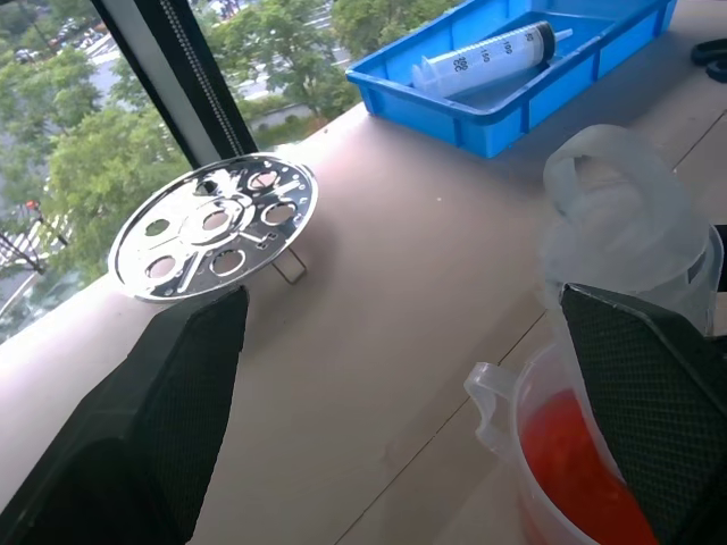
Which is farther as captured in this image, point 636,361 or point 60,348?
point 60,348

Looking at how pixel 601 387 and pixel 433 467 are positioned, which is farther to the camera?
pixel 433 467

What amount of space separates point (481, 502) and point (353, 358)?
0.119 metres

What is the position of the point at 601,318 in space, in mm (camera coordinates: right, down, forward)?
(45, 9, 85)

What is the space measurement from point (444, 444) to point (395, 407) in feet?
0.122

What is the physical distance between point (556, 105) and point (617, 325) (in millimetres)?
432

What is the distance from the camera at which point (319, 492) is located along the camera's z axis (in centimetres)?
25.3

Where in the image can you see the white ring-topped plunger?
[619, 182]

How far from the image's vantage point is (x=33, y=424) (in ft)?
1.115

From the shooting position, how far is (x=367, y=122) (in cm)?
53.1

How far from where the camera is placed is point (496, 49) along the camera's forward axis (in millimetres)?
482

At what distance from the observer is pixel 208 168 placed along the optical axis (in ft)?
1.473

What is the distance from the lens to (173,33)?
1.656 feet

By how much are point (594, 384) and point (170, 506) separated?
78 mm

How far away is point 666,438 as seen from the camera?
66mm

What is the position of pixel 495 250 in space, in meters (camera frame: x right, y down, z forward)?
(0.101, -0.017, 0.346)

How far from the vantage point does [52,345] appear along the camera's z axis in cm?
39.9
